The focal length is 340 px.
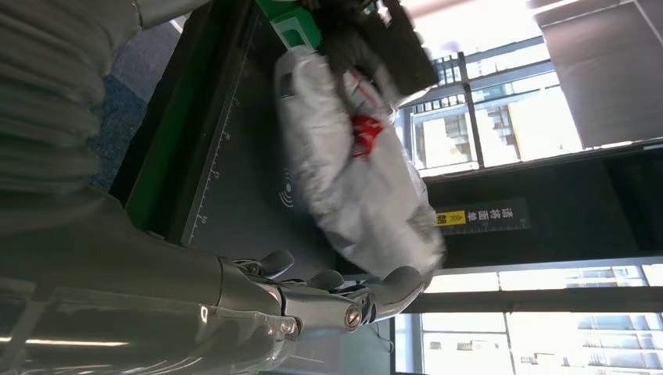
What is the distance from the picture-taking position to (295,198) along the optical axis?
449 mm

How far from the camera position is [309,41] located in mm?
519

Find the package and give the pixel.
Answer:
[351,171]
